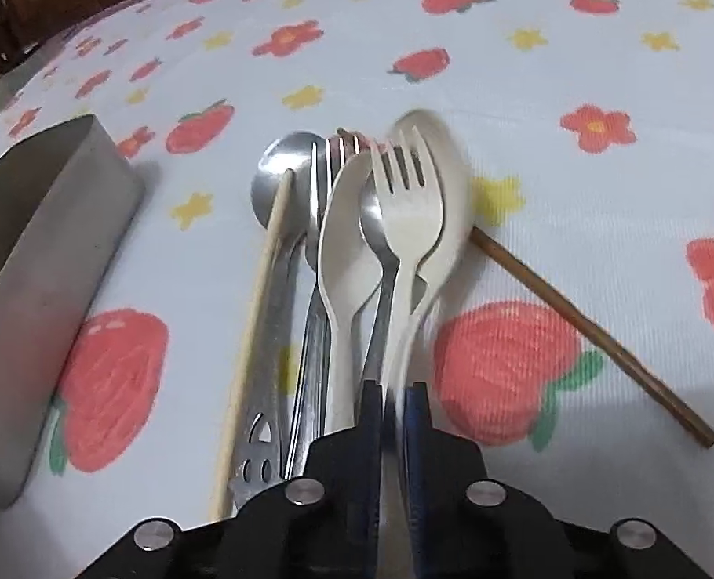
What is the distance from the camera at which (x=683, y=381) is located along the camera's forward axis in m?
0.123

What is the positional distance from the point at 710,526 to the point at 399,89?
24.4cm

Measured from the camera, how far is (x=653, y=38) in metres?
0.221

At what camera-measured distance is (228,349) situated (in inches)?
7.11

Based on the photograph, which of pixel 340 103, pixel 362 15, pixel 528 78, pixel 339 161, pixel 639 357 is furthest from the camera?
pixel 362 15

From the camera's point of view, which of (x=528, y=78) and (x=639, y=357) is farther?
(x=528, y=78)

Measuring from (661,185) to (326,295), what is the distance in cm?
14.0

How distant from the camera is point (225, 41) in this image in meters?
0.368

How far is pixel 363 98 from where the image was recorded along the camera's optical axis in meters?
0.250

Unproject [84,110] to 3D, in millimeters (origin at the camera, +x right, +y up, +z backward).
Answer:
(-267, 170, -392)

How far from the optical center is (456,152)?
0.551 feet

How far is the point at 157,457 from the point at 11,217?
0.231 metres

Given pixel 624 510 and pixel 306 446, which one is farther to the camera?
pixel 306 446

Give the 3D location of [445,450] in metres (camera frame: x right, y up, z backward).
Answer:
(0.018, -0.033, -0.093)

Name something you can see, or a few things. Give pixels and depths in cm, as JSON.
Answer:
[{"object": "dark chopstick", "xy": [593, 335], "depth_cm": 13.9}, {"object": "light chopstick", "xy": [251, 328], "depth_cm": 17.4}, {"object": "white plastic fork", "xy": [409, 214], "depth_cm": 16.8}]

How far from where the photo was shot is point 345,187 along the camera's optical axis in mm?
174

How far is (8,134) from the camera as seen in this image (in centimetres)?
47.0

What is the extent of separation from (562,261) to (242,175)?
0.533 feet
